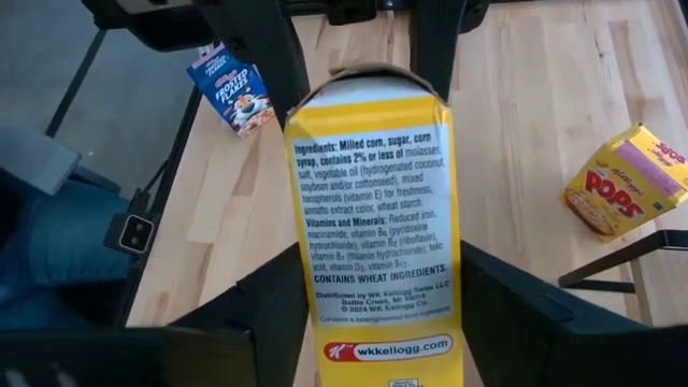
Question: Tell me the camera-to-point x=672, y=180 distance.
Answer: Roughly 28.3 centimetres.

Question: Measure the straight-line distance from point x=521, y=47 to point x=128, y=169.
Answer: Estimated: 152.0 centimetres.

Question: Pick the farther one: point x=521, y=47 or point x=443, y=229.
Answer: Point x=521, y=47 sits farther back.

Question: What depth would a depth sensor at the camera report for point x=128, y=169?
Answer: Maybe 145.5 centimetres.

